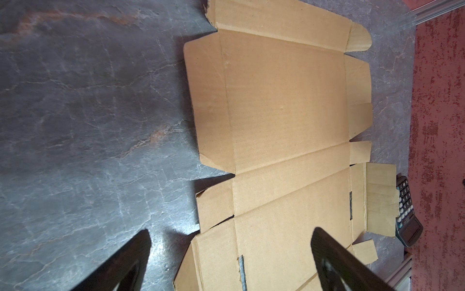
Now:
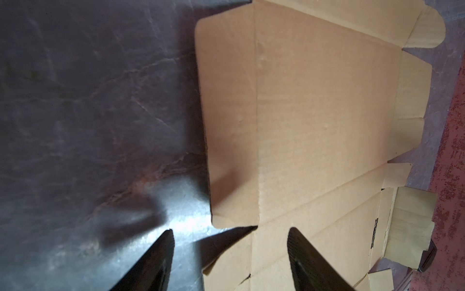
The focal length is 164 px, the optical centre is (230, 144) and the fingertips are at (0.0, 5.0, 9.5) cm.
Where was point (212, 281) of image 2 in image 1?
[202, 205]
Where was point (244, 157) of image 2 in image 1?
[219, 122]
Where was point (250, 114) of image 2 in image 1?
[221, 96]
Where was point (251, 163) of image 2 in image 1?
[225, 127]
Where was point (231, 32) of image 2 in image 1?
[205, 48]
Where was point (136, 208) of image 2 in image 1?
[153, 150]
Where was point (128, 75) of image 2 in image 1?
[149, 74]
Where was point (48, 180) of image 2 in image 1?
[108, 128]
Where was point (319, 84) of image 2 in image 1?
[271, 78]
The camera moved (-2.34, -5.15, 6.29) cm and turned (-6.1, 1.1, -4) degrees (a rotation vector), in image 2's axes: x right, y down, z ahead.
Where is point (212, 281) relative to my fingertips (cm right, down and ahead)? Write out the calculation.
Match in image 1: (202, 205)
Lens distortion: small
With the camera's turn undone = (202, 205) rotated by (6.1, -1.1, 4) degrees = (196, 184)
Disparity in y = 184 - 281 = -97 px
Pixels from centre = 184 - 144 = 40 px
Depth = (focal length * move down - pixels from centre * move ahead) / disparity = (164 * (-5.15) - 40 * 6.29) / (-97) = (-844.6 - 251.6) / (-97) = -1096.2 / (-97) = 11.3 cm
Right of the camera: about -1.2 cm
Down from the camera: about 8.9 cm
From the fingertips = (right, down, depth) - fingertips = (-1.2, 8.9, 11.3) - (0.0, 5.0, 9.5) = (-1.2, 3.9, 1.8) cm
Between the fingers? no
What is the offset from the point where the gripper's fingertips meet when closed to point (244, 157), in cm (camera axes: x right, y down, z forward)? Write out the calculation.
Match in image 1: (219, 122)
Lens distortion: small
With the camera's turn undone = (219, 122) rotated by (6.1, -1.1, 4) degrees = (218, 103)
Disparity in y = 103 - 157 = -54 px
Pixels from centre = 103 - 144 = -41 px
Depth = (focal length * move down - pixels from centre * move ahead) / disparity = (164 * (-5.15) - (-41) * 6.29) / (-54) = (-844.6 - (-257.89)) / (-54) = -586.71 / (-54) = 10.9 cm
Right of the camera = (x - centre x) * depth / focal length = (244 - 230) * 10.9 / 164 = 0.9 cm
Down from the camera = (y - centre y) * depth / focal length = (157 - 144) * 10.9 / 164 = 0.9 cm
From the fingertips = (right, down, depth) - fingertips = (0.9, 0.9, 10.9) - (0.0, 5.0, 9.5) = (0.9, -4.1, 1.4) cm
Between the fingers? no
